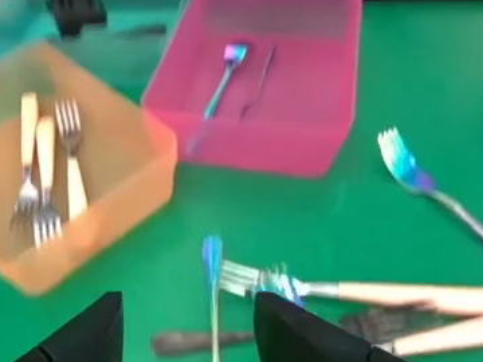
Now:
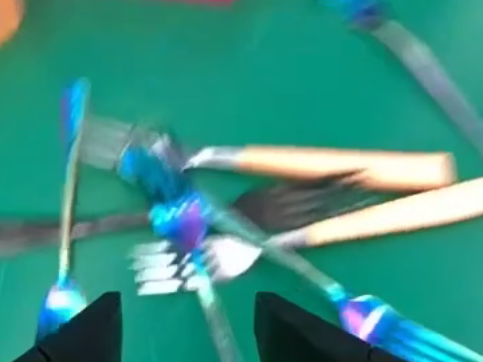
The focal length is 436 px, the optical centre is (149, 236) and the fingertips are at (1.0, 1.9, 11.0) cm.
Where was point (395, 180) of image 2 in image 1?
[461, 307]
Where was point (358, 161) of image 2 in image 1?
[431, 293]
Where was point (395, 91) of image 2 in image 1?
[452, 240]
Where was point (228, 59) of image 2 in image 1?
[321, 217]
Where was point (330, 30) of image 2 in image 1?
[396, 194]
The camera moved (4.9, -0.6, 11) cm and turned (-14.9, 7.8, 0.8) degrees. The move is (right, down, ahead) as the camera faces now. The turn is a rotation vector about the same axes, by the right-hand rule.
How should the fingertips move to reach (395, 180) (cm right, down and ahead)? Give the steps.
Match in image 1: (461, 307)
Lens distortion: small, but the point shifts too little to triangulate reliably
Estimated depth ≈ 23.2 cm
Right of the camera = (x - centre x) × depth / focal length = (395 - 149) × 23.2 / 436 = 13.1 cm
Down from the camera = (y - centre y) × depth / focal length = (180 - 236) × 23.2 / 436 = -3.0 cm
Offset = (right, down, depth) - fingertips = (13.1, -3.0, 23.2) - (1.0, 1.9, 11.0) = (12.1, -4.9, 12.2) cm
Would the fingertips close on that exact spot? no
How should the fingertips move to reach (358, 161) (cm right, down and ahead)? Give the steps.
Match in image 1: (431, 293)
Lens distortion: small, but the point shifts too little to triangulate reliably
Estimated depth ≈ 23.6 cm
Right of the camera = (x - centre x) × depth / focal length = (358 - 149) × 23.6 / 436 = 11.3 cm
Down from the camera = (y - centre y) × depth / focal length = (161 - 236) × 23.6 / 436 = -4.1 cm
Offset = (right, down, depth) - fingertips = (11.3, -4.1, 23.6) - (1.0, 1.9, 11.0) = (10.3, -6.0, 12.6) cm
Would the fingertips close on that exact spot? no
